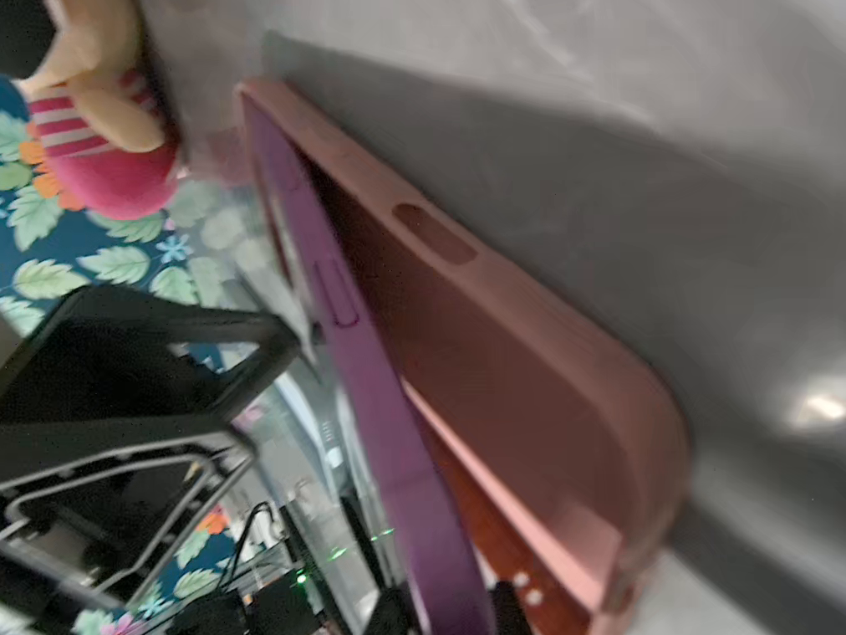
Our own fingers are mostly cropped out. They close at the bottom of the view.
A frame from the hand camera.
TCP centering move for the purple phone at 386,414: 1 cm left / 4 cm up
